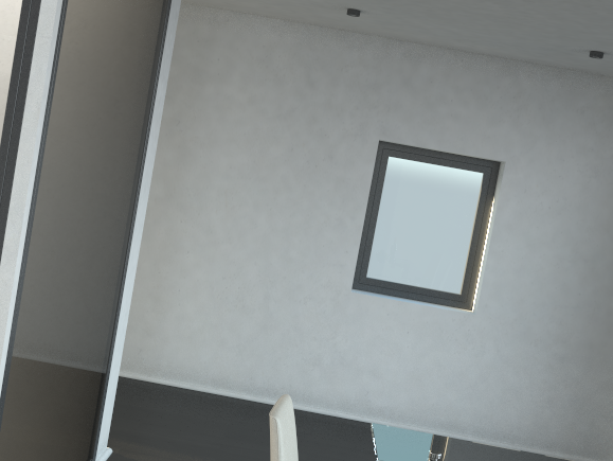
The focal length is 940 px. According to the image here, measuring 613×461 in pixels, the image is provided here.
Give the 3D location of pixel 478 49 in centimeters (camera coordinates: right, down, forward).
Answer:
(116, -122, 636)

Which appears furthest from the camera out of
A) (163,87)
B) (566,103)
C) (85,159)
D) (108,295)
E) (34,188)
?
(566,103)

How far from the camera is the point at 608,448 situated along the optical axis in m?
6.73

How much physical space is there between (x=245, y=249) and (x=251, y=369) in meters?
0.87

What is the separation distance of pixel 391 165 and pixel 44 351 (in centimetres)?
383

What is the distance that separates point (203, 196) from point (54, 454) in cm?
301

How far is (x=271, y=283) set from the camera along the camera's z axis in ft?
22.0

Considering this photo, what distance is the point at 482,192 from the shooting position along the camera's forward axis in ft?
22.4

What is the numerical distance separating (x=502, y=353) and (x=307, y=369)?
4.57ft

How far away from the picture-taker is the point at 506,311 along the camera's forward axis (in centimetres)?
669

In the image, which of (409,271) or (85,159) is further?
(409,271)

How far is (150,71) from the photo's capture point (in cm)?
450

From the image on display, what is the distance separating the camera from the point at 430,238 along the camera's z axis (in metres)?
6.88

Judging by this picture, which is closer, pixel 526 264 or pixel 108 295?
pixel 108 295

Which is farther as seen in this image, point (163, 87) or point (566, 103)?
point (566, 103)

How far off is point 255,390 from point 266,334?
1.37ft

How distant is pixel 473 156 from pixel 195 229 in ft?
6.70

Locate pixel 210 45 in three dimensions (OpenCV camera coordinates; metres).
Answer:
(-0.68, -1.31, 6.62)

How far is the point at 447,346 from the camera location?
6712mm

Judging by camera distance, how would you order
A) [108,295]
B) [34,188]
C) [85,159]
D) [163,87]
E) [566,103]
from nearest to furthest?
1. [34,188]
2. [85,159]
3. [108,295]
4. [163,87]
5. [566,103]

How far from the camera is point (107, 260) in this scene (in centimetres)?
429

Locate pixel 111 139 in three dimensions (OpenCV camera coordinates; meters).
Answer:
(-0.82, -0.38, 3.96)

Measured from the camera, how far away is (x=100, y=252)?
162 inches
